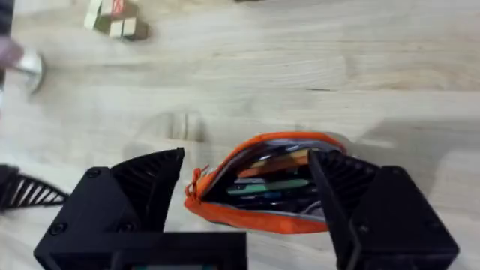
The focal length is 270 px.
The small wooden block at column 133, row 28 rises 3.0 centimeters from the tabletop.
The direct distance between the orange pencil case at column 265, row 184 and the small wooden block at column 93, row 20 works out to 46.6 centimeters.
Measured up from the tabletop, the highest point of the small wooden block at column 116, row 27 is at 3.0 centimeters.
